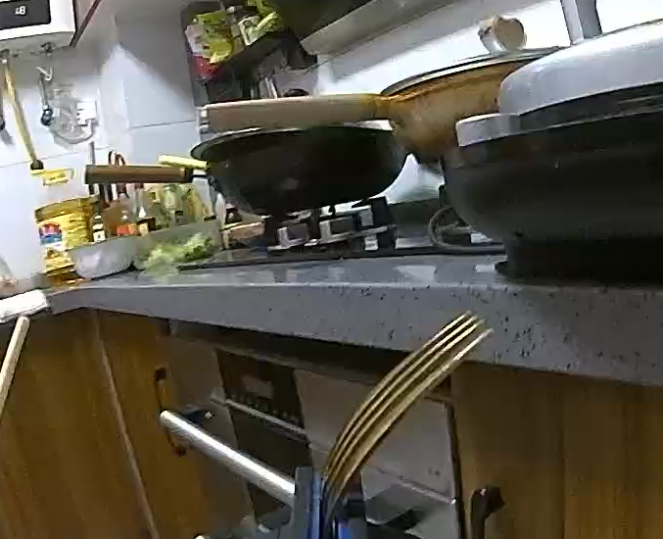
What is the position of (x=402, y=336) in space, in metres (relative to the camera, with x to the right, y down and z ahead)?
(0.044, 0.042, 0.374)

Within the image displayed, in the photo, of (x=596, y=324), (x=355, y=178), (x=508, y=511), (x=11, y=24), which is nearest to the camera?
(x=596, y=324)

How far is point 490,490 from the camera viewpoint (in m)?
0.360

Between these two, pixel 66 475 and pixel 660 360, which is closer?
pixel 660 360

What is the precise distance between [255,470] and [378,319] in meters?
0.269

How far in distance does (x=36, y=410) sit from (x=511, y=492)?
3.711 feet

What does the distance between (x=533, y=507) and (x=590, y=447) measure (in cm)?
6.8

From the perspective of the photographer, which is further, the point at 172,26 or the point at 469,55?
the point at 172,26

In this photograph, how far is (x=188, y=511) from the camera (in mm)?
1009

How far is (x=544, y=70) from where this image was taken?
0.901 feet

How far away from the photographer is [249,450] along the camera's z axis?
695mm

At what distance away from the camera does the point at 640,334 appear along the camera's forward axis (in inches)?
9.30

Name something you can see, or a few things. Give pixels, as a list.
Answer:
- gold fork (407, 374)

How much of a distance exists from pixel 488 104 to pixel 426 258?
194 mm

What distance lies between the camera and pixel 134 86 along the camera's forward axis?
5.316ft

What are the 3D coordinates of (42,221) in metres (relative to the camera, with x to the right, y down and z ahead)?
(-0.799, -0.149, 1.541)

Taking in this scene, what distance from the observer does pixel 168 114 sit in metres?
1.676

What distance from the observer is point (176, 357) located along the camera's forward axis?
2.778 ft
